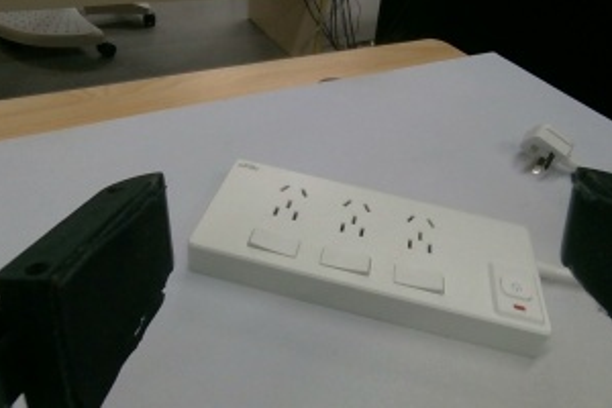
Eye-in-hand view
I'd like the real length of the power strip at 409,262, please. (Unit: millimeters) I'd guess 210 millimeters.
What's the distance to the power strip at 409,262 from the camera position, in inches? 10.6 inches or so.
